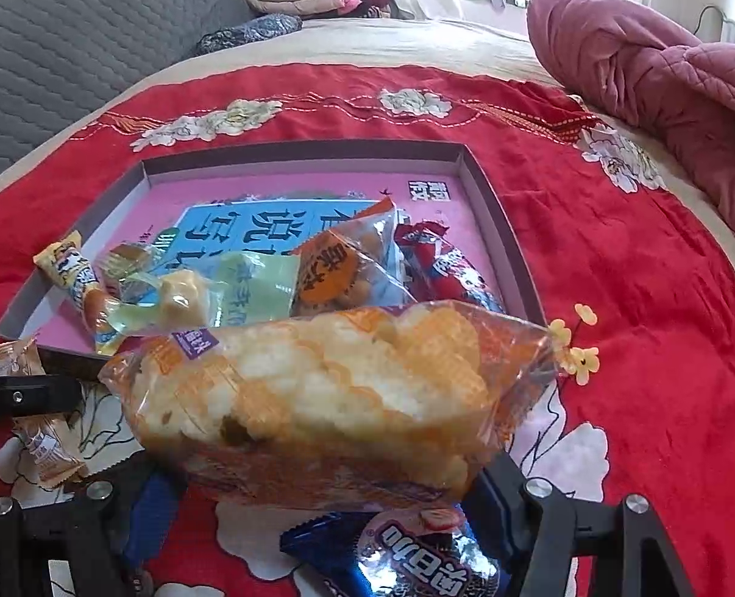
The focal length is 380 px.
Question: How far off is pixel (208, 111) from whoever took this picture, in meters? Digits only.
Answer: 0.451

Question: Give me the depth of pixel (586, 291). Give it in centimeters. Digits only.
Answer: 21.3

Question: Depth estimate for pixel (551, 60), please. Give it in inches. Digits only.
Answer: 22.8

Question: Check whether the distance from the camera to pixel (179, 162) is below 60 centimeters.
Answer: Yes

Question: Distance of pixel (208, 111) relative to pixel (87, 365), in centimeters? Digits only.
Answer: 44.2

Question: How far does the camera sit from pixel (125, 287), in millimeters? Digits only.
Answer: 179

